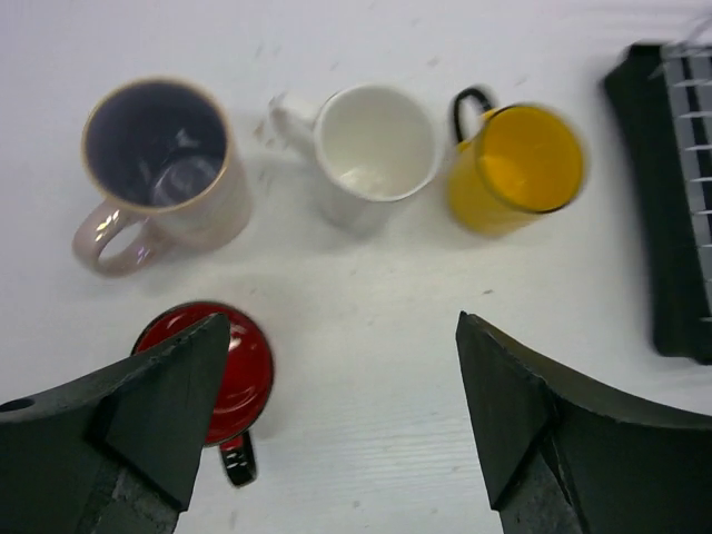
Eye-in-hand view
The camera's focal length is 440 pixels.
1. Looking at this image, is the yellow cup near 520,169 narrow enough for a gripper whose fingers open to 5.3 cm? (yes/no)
no
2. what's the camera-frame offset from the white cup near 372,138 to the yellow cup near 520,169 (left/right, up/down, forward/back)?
right 13.4 cm, down 0.6 cm, forward 7.1 cm
